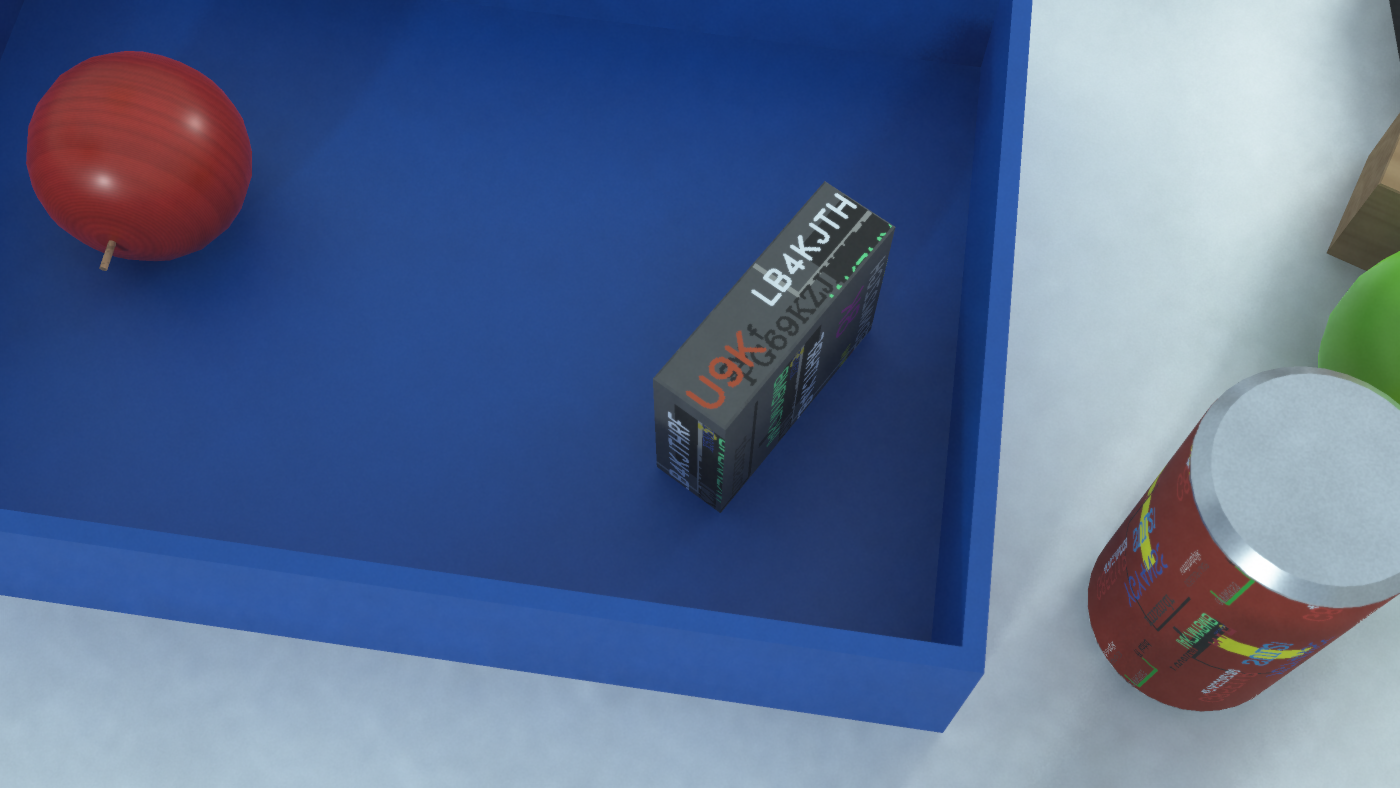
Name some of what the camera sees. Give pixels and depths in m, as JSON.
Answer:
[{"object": "can", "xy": [1254, 541], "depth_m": 0.390}]

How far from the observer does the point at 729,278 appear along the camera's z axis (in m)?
0.555

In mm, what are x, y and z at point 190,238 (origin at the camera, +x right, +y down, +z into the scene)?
(-170, -52, 523)

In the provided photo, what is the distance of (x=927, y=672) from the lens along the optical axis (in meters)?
0.431

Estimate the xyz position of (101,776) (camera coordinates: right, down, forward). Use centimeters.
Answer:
(-18.5, 11.8, 48.4)

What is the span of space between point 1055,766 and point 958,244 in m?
0.186

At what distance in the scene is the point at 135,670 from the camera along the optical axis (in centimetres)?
49.8

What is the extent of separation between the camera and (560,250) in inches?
22.02

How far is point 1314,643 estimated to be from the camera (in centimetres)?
42.1

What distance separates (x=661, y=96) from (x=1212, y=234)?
0.683 ft

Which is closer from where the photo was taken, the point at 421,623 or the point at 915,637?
the point at 421,623

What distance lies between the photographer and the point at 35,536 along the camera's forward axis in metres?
0.438

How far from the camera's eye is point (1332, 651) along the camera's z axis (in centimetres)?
50.4

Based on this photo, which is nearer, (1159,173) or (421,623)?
(421,623)

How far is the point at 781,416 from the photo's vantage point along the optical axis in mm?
507

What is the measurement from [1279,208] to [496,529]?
0.306m

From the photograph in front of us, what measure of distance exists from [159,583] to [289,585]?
4.8 centimetres
